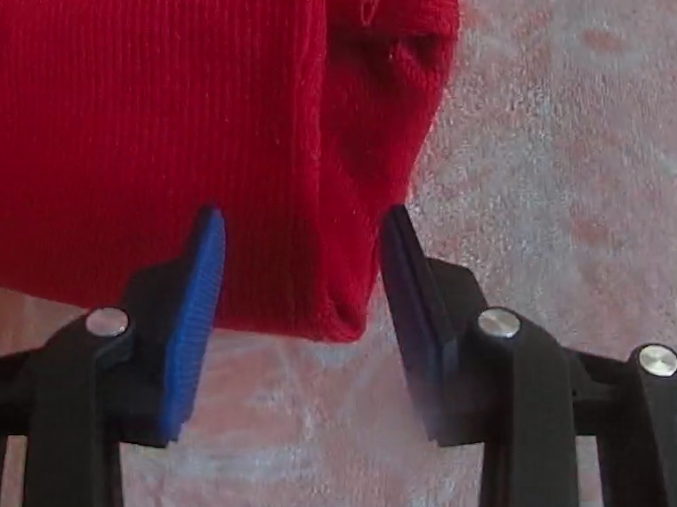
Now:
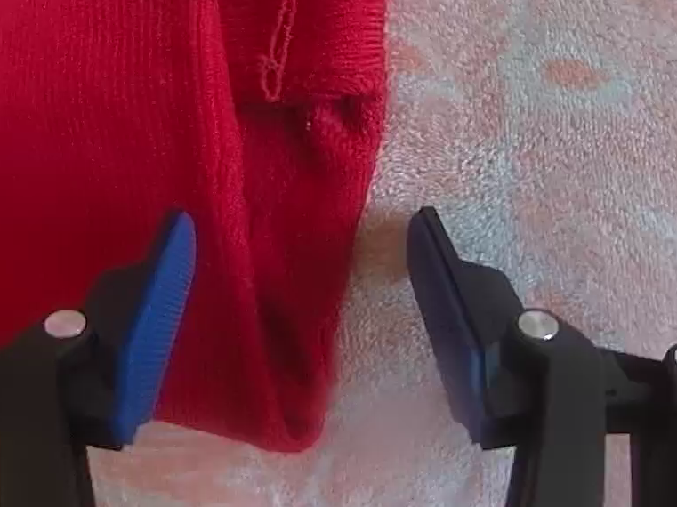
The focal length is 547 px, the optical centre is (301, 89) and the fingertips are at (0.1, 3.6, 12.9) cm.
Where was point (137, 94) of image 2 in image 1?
[231, 4]
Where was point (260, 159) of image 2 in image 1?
[335, 85]
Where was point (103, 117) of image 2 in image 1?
[191, 23]
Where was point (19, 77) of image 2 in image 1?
out of view
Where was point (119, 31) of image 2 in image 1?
out of view
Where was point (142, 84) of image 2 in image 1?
out of view
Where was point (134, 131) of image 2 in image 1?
[225, 43]
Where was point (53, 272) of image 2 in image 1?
[99, 189]
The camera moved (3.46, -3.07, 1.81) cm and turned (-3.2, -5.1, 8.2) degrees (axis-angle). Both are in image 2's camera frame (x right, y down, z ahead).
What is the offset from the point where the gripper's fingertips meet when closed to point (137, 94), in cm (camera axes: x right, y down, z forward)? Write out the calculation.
In image 1: (231, 4)
Lens distortion: small
With the camera's turn undone = (231, 4) rotated by (3.2, 5.1, -8.2) degrees = (266, -19)
Parallax in x = 266 − 137 = 129 px
Pixels from centre = 266 − 301 = -35 px
Depth = (focal length × move right − pixels from centre × move ahead) ÷ parallax = (547 × 3.46 − (-35) × 1.81) ÷ 129 = (1892.62 − (-63.35)) ÷ 129 = 1955.97 ÷ 129 = 15.2 cm
Right of the camera ≈ -4.7 cm
Down from the camera ≈ 0.2 cm
From the fingertips = (right, down, depth) − fingertips = (-4.7, 0.2, 15.2) − (0.1, 3.6, 12.9) = (-4.8, -3.4, 2.3) cm
If I closed now, would that point be between the fingertips? no
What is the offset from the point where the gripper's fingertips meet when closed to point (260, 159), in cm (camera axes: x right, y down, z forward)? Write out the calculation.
In image 1: (335, 85)
Lens distortion: small
With the camera's turn undone = (335, 85) rotated by (3.2, 5.1, -8.2) degrees = (381, 46)
Parallax in x = 381 − 260 = 121 px
Pixels from centre = 381 − 301 = 80 px
Depth = (focal length × move right − pixels from centre × move ahead) ÷ parallax = (547 × 3.46 − 80 × 1.81) ÷ 121 = (1892.62 − 144.8) ÷ 121 = 1747.82 ÷ 121 = 14.4 cm
Right of the camera = (x − centre x) × depth ÷ focal length = (260 − 301) × 14.4 ÷ 547 = -1.1 cm
Down from the camera = (y − centre y) × depth ÷ focal length = (159 − 89) × 14.4 ÷ 547 = 1.8 cm
From the fingertips = (right, down, depth) − fingertips = (-1.1, 1.8, 14.4) − (0.1, 3.6, 12.9) = (-1.2, -1.8, 1.5) cm
If I closed now, would that point be between the fingertips? no
